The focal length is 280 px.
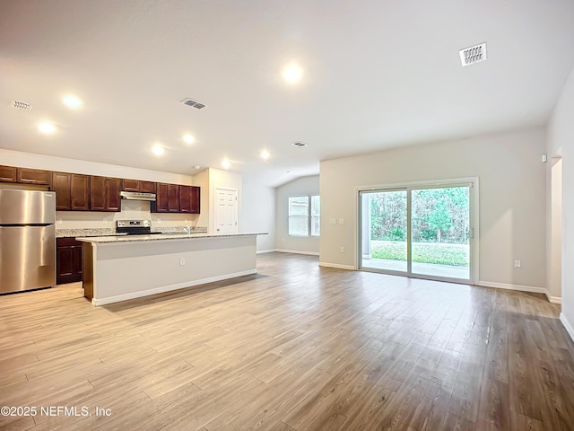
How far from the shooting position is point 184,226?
798 cm

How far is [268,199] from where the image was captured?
10.5 metres

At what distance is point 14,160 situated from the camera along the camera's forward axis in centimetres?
529

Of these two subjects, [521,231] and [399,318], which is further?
[521,231]

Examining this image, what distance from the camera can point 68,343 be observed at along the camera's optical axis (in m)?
2.75

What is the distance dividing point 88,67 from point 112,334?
288 centimetres

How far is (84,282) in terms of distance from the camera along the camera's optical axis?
14.6 feet

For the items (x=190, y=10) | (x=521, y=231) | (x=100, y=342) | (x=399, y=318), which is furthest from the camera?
(x=521, y=231)

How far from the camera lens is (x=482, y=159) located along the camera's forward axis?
16.7 ft

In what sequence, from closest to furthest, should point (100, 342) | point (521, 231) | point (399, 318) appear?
point (100, 342) < point (399, 318) < point (521, 231)

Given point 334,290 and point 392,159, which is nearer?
point 334,290

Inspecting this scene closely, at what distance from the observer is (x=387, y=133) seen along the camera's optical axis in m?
5.02

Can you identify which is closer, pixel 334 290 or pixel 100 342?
pixel 100 342

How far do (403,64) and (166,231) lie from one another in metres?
6.76

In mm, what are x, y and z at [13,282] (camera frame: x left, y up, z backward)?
(4638, -1135, -4684)

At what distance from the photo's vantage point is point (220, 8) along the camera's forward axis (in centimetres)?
216

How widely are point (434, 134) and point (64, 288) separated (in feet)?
24.0

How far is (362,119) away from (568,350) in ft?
12.0

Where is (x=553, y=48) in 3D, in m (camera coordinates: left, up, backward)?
(-2.51, 1.57, -2.59)

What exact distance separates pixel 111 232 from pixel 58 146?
2107 millimetres

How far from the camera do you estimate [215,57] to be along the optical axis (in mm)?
2822

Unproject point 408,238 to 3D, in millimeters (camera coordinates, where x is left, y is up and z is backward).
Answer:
(-2587, -487, -5871)

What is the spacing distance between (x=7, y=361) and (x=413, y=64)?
4742 millimetres
